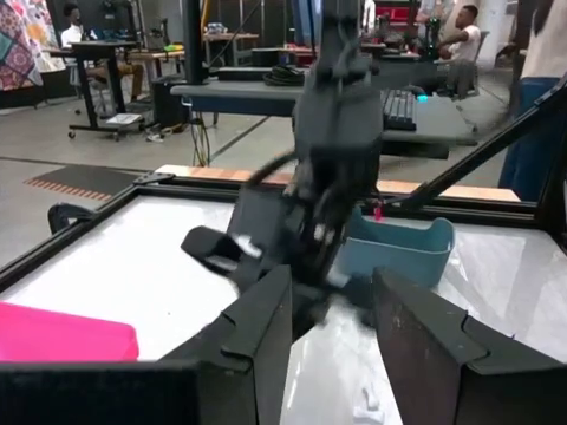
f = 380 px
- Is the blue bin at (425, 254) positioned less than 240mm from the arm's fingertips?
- no
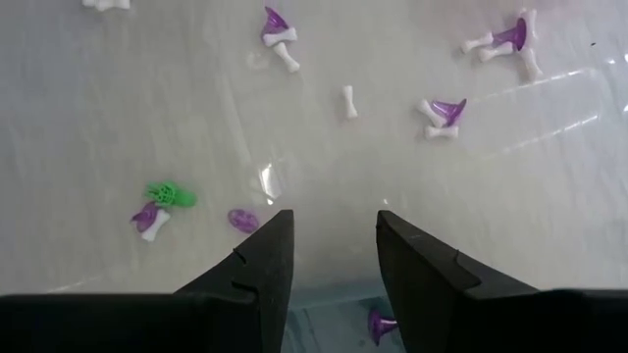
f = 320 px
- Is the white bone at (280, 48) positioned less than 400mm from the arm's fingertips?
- yes
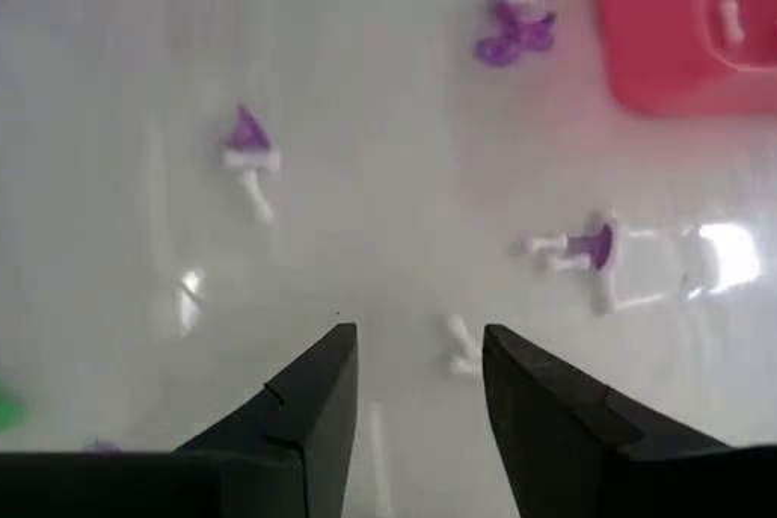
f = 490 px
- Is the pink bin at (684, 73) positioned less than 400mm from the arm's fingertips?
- yes
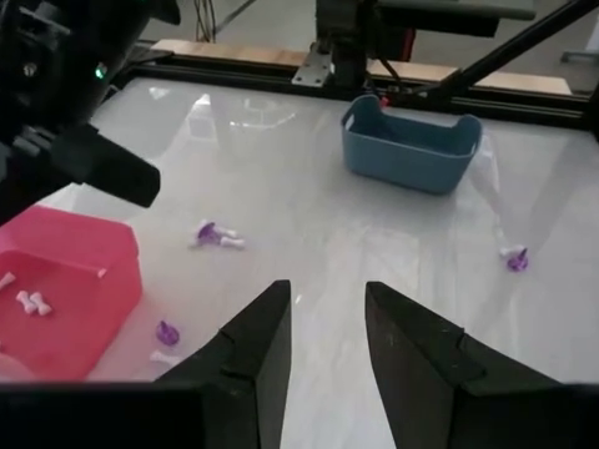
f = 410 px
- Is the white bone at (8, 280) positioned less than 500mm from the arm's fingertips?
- yes
